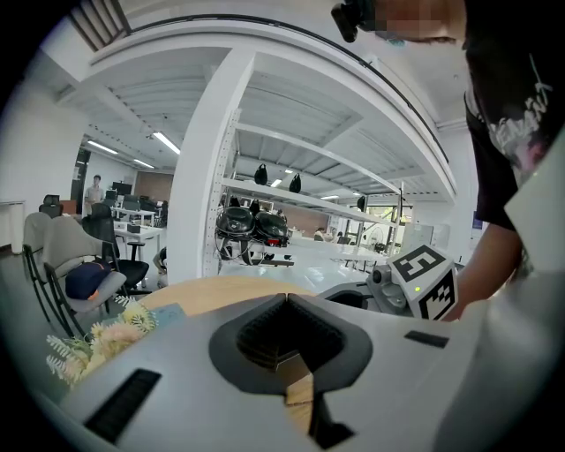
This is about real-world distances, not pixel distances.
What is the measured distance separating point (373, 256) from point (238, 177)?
218.43 inches

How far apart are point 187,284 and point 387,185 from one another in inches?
73.81

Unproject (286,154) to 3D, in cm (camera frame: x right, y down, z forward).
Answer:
(2.2, -70.0, 120.0)

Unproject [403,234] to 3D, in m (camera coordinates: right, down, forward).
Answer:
(3.801, 0.238, 3.400)

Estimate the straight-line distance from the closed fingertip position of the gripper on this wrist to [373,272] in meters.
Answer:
0.131

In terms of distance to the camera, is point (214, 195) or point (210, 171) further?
point (214, 195)

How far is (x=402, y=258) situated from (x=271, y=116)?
8.307 ft

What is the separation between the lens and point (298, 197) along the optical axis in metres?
0.996

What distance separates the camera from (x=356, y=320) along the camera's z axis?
67 millimetres

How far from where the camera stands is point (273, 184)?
5.132m

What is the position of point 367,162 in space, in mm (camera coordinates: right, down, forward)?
(1939, -1493, 2632)

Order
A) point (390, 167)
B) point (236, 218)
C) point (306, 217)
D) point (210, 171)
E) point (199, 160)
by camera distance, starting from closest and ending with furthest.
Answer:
1. point (199, 160)
2. point (210, 171)
3. point (236, 218)
4. point (390, 167)
5. point (306, 217)

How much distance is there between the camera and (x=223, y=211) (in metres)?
0.972

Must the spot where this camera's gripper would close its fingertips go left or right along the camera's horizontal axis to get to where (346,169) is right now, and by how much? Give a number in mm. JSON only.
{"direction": "right", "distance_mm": 612}

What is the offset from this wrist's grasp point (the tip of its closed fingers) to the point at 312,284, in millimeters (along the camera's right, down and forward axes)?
(308, 606, 1320)

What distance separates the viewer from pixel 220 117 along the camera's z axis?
655 mm

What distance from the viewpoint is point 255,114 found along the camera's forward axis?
180.1 centimetres

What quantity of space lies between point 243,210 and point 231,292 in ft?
2.504

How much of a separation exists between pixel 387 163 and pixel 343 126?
62.12 inches

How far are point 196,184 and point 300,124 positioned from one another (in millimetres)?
2102

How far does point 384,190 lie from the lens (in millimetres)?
1444

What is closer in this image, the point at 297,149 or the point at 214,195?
the point at 214,195

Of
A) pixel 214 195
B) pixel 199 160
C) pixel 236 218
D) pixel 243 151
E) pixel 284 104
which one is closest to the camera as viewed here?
pixel 199 160

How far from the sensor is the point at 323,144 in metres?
2.215

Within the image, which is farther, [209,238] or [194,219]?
[209,238]

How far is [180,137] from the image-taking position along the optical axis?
246.3 centimetres

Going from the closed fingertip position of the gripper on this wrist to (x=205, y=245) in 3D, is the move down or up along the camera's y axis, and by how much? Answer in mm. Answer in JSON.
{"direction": "down", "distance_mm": 78}
